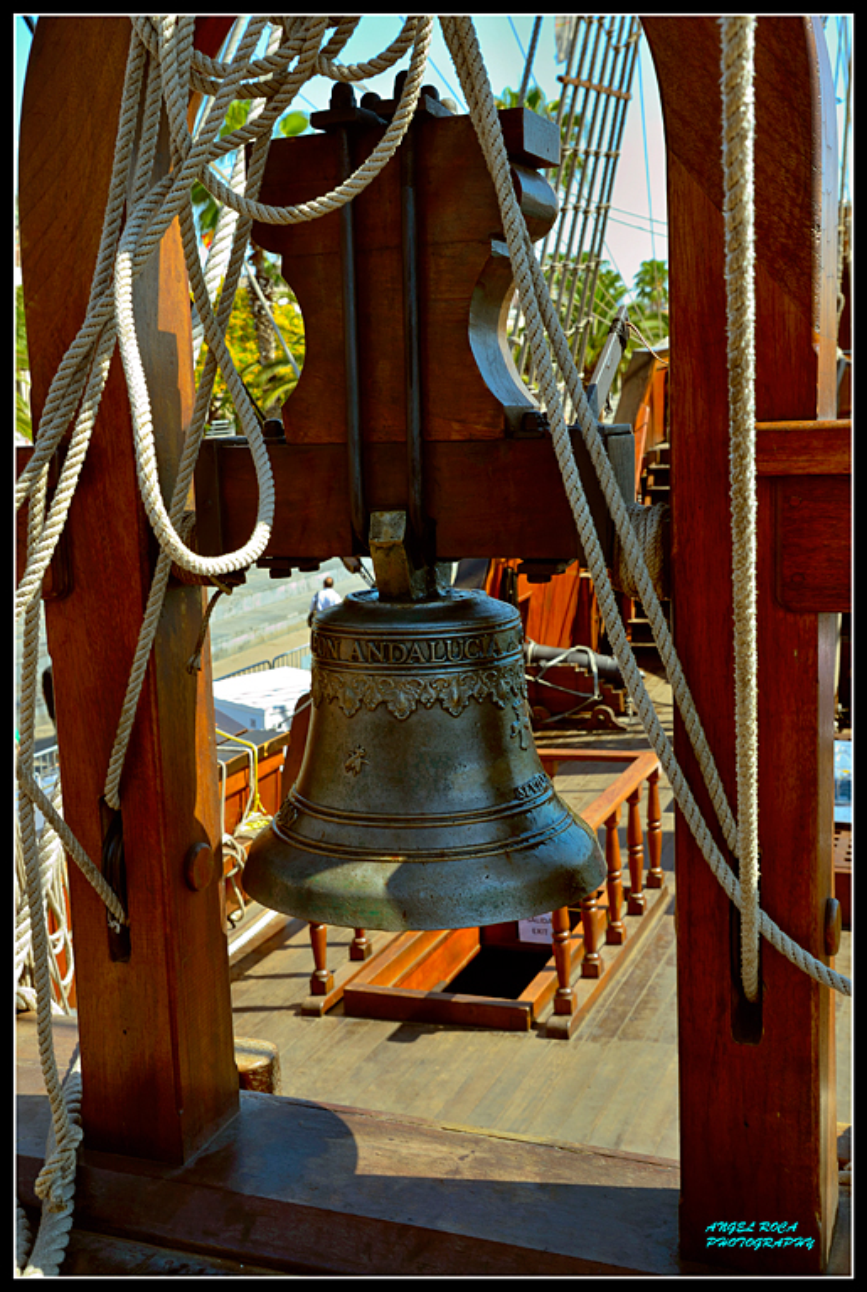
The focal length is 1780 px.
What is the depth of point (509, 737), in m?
2.027
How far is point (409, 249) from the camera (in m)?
1.985
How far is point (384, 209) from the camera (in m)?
2.009
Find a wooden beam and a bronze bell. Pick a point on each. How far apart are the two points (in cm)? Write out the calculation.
Wooden beam: pixel (795, 379), depth: about 183.4 cm
Bronze bell: pixel (420, 776), depth: about 196.6 cm
Difference in the image plane: about 57.2 cm
Depth difference = 196.6 - 183.4 = 13.2 cm
Distance = sqrt(difference in the image plane^2 + depth difference^2) = sqrt(57.2^2 + 13.2^2) = 58.7 cm
